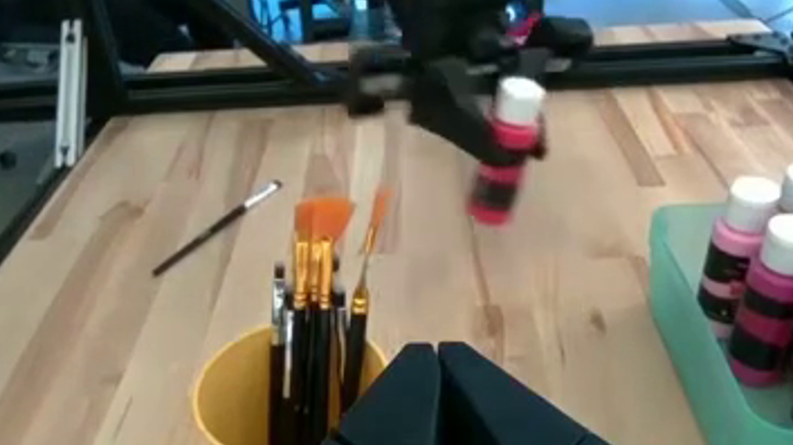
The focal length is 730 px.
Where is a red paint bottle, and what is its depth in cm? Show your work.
Location: (522, 93)
Opposite edges: (490, 224), (526, 80)
Apparent span = √((526 - 490)² + (224 - 80)²) = 148 px
Physical span ≈ 10.0 cm
Distance from the camera = focal length × physical span / apparent span = 730 × 10.0 / 148 = 49.3 cm
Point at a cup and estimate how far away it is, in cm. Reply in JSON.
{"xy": [232, 385], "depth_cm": 32.1}
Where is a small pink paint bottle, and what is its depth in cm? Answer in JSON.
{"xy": [780, 282], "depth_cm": 37.2}
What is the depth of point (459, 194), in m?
0.611
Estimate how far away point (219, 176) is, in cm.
66.6
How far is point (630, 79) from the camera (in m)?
0.760
